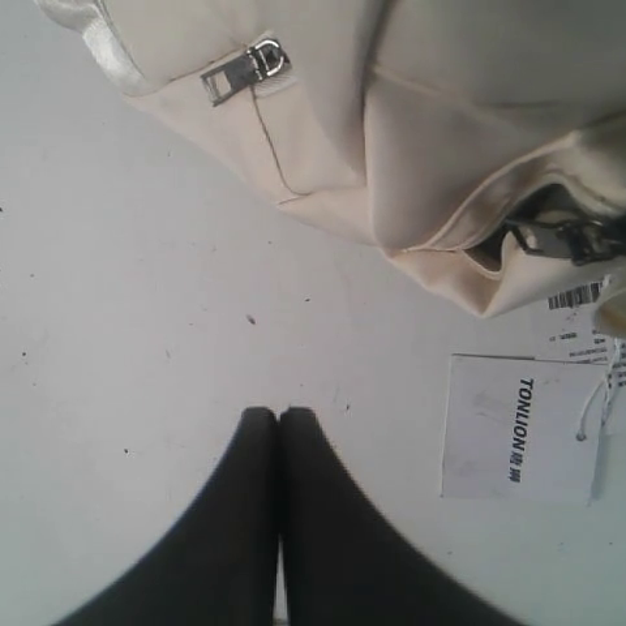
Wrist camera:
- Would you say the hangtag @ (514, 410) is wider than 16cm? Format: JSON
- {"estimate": false}
